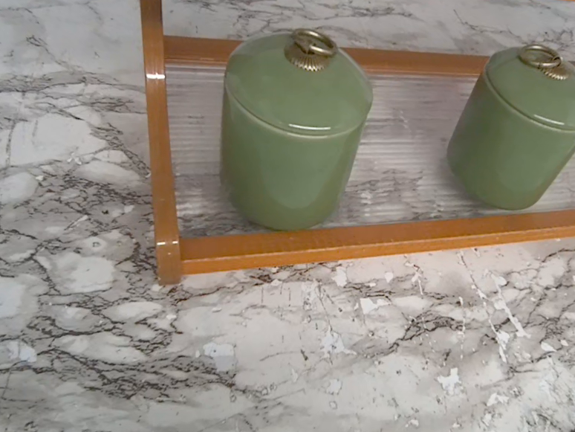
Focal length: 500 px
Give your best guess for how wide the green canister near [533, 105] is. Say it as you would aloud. seventy millimetres
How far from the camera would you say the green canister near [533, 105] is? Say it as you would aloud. two hundred eighty-seven millimetres
